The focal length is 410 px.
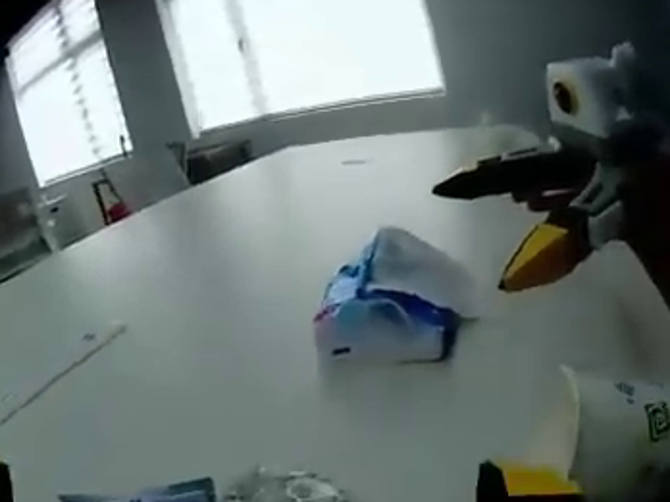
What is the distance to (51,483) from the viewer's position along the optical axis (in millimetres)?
203

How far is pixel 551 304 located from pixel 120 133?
11.871 feet

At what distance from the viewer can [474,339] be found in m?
0.314

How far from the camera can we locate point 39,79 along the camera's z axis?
3226 millimetres

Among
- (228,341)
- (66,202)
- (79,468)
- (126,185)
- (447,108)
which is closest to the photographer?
(79,468)

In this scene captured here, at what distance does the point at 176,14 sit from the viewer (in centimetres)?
247.0

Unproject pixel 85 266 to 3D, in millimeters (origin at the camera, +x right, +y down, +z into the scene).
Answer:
(-501, 26, 716)

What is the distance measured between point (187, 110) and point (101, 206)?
1.060 meters

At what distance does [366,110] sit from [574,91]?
219.2cm

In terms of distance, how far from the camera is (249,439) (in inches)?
9.74

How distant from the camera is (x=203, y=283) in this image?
1.686 ft

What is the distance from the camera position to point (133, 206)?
5.039 ft

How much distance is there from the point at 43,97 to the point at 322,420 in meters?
4.646

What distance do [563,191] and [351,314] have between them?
0.665ft

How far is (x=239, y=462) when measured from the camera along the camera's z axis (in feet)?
0.748

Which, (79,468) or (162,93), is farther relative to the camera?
(162,93)

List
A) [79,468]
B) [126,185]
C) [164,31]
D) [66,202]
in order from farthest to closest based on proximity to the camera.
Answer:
[66,202], [164,31], [126,185], [79,468]

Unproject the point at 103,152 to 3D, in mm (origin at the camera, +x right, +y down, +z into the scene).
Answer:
(-2115, -963, 3285)

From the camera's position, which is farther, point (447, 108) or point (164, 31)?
point (164, 31)

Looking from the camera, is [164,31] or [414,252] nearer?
[414,252]

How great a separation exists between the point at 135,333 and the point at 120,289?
0.592ft

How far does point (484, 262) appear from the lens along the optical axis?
0.440m

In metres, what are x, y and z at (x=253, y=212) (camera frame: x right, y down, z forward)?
(-0.169, -0.081, 0.837)
